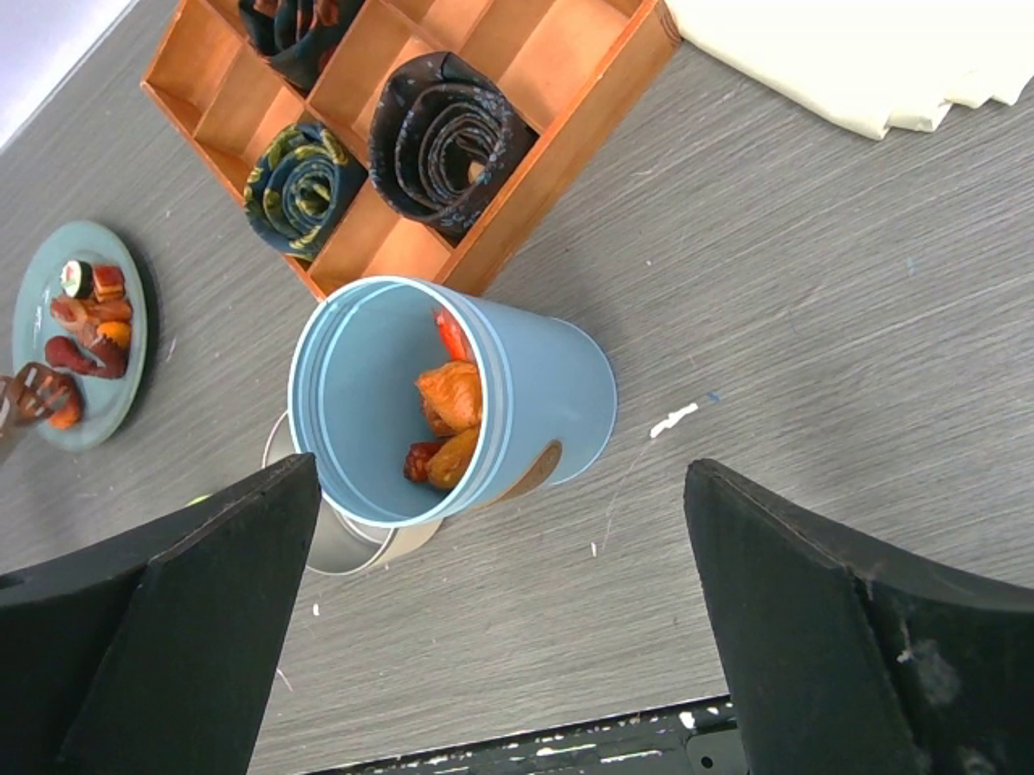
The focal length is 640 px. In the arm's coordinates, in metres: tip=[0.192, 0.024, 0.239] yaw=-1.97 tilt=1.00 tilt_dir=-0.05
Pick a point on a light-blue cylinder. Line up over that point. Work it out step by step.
Light-blue cylinder: at (367, 343)
Going straight down, the gripper lands at: (696, 440)
Error right in the image ≈ -0.131 m
Error up in the image ≈ 0.048 m
Image right, in the arm's axes = (cos(yaw), sin(yaw)) = (cos(-1.97), sin(-1.97)) = (-0.389, -0.921)
Image up, in the arm's axes = (-sin(yaw), cos(yaw)) = (0.921, -0.389)
Move = error right · image right + error up · image up = -0.131 · (-0.389, -0.921) + 0.048 · (0.921, -0.389) = (0.095, 0.102) m
Target = tip + move = (0.192, 0.024) + (0.095, 0.102) = (0.287, 0.126) m
Distance to move = √(0.095² + 0.102²) = 0.139 m
Lined up before the move (within 0.02 m)? 0.139 ≥ 0.02, so no
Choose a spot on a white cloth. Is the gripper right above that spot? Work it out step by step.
White cloth: at (878, 65)
Going straight down, the gripper lands at: (696, 440)
Error right in the image ≈ 0.091 m
Error up in the image ≈ 0.180 m
Image right, in the arm's axes = (cos(yaw), sin(yaw)) = (cos(-1.97), sin(-1.97)) = (-0.389, -0.921)
Image up, in the arm's axes = (-sin(yaw), cos(yaw)) = (0.921, -0.389)
Move = error right · image right + error up · image up = 0.091 · (-0.389, -0.921) + 0.180 · (0.921, -0.389) = (0.130, -0.154) m
Target = tip + move = (0.192, 0.024) + (0.130, -0.154) = (0.322, -0.130) m
Distance to move = √(0.130² + (-0.154)²) = 0.202 m
Lined up (within 0.02 m)? 0.202 ≥ 0.02, so no
